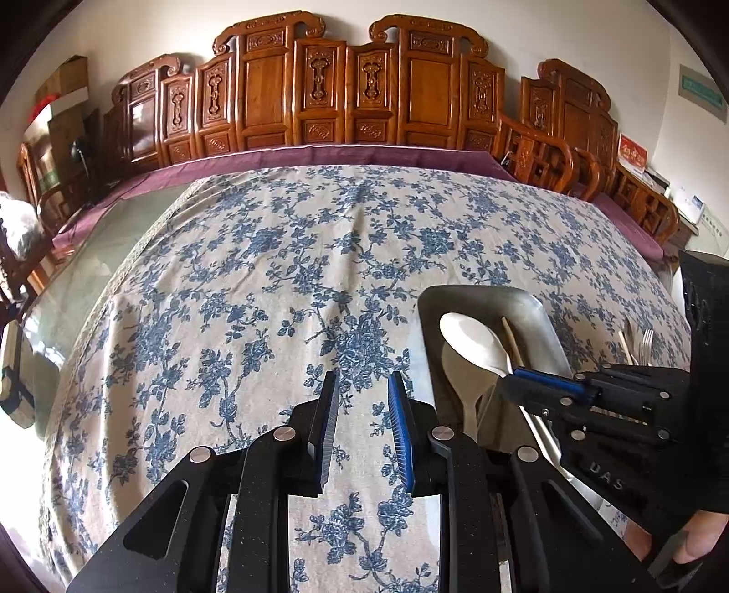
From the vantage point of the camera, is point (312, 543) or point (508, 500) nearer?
point (508, 500)

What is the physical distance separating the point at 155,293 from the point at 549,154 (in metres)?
1.085

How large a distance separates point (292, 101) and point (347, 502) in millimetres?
1294

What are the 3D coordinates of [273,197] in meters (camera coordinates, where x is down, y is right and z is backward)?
(-0.196, -0.157, -0.439)

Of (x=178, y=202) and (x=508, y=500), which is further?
(x=178, y=202)

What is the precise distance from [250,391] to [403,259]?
0.741ft

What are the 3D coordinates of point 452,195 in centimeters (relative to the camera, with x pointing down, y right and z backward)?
(-21.2, 16.2, -46.6)

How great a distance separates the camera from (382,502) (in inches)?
6.40

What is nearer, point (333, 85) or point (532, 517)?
point (532, 517)

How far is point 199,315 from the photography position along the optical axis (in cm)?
26.5

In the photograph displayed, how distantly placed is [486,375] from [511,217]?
0.350 meters

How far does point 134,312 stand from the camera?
0.856 ft

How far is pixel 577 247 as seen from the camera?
15.51 inches

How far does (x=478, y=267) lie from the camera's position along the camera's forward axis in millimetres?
330

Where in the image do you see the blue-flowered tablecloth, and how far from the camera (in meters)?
(273, 273), 0.310 meters

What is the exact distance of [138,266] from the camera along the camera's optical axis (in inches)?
12.57

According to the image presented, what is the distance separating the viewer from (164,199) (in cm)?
47.2

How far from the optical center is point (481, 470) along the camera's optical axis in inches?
2.45
